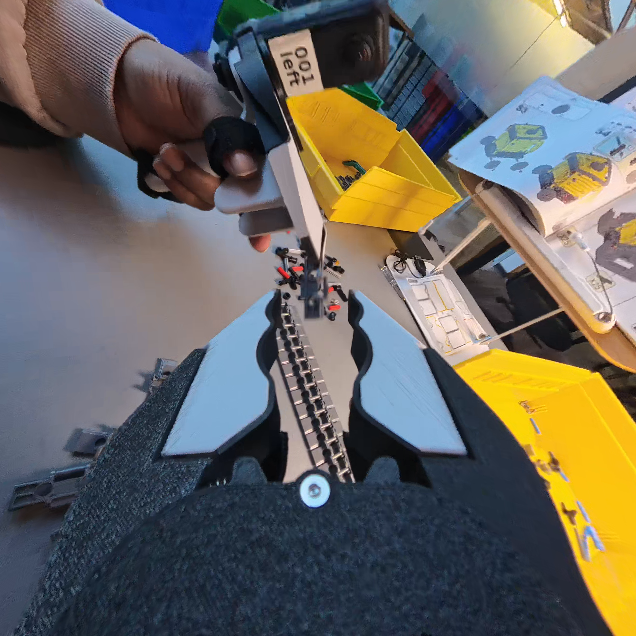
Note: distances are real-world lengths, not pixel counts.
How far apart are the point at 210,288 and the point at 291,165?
0.450 feet

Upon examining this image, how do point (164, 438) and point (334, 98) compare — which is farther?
point (334, 98)

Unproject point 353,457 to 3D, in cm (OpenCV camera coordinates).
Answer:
(3.0, 11.7, 22.4)

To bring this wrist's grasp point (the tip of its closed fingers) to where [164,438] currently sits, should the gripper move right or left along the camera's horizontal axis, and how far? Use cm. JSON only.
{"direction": "left", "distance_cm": 3.7}

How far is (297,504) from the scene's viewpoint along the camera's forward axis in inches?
1.96

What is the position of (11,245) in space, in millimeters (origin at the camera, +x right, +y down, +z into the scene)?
(-202, -47, 176)

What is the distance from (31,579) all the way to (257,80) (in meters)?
0.259

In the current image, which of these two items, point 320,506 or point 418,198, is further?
point 418,198

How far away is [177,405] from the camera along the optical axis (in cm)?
7.3

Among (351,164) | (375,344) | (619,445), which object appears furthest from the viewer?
(351,164)

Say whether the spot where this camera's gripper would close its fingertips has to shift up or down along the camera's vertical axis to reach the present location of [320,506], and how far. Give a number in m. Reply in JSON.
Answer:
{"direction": "down", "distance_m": 0.051}

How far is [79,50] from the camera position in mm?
166

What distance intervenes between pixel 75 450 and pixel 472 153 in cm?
47.0

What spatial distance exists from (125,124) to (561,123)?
430 mm

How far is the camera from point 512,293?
170.7 centimetres

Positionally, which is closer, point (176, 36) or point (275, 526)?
point (275, 526)

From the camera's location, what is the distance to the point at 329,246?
376 millimetres

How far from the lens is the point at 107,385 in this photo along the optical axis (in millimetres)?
165

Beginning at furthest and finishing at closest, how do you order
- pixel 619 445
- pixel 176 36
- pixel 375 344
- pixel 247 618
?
pixel 176 36
pixel 619 445
pixel 375 344
pixel 247 618

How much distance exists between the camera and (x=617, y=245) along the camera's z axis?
10.69 inches

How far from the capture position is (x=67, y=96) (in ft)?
0.591

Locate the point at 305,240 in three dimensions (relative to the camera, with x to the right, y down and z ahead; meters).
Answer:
(-0.007, -0.043, 0.149)

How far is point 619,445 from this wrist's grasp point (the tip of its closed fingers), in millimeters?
463

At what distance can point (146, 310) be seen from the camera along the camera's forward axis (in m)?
0.200

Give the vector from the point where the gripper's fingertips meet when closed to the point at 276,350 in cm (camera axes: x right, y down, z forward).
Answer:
(-1.7, 2.8, -4.3)

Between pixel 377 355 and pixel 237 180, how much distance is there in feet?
0.463

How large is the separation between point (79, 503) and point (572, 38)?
502.8 cm
